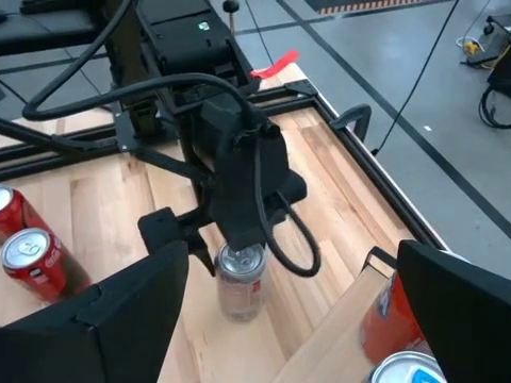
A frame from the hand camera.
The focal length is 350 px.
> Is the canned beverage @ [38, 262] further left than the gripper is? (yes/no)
yes
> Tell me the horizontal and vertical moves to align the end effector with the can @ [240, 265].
Correction is 3.9 centimetres left and 16.4 centimetres down.
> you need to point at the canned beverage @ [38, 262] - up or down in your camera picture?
Should be down.
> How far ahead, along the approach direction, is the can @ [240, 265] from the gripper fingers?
Close to 25.2 centimetres.
